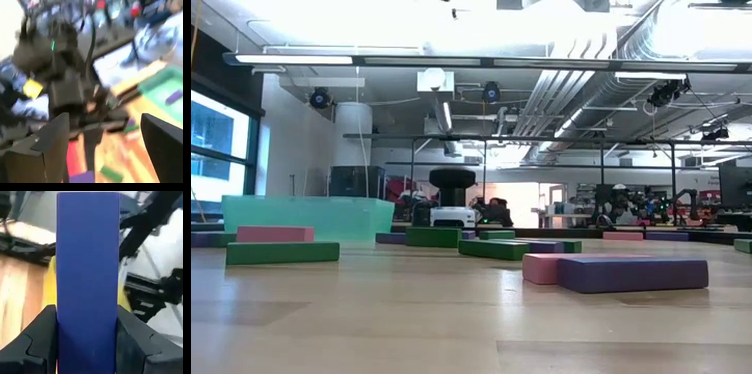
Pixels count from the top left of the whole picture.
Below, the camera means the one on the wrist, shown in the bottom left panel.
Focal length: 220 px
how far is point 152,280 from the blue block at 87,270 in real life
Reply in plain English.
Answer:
70.3 cm
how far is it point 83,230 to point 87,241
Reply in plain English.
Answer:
Around 0.4 cm, point to point.
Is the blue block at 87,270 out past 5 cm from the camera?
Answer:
Yep
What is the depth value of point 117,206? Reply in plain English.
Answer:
8.8 cm, roughly.
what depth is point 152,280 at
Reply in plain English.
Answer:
Its depth is about 76.2 cm.
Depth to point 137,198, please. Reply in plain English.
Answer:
Its depth is about 258.6 cm.
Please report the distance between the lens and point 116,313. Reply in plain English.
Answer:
9.3 cm, roughly.
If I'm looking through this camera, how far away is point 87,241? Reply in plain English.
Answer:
The camera is 8.7 cm from point 87,241.
